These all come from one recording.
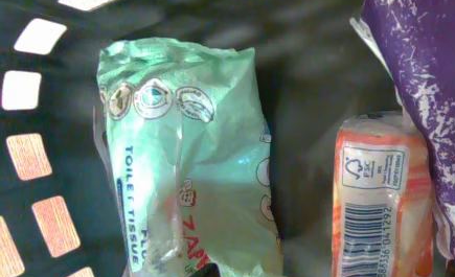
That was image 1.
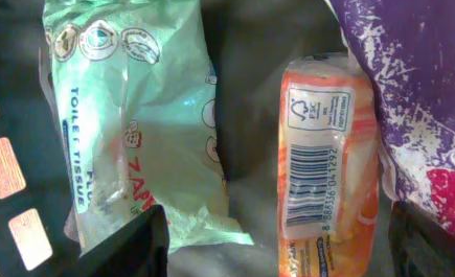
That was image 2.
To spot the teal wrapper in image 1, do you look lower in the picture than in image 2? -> yes
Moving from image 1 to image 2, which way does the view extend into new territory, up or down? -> down
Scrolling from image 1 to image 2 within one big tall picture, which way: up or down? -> down
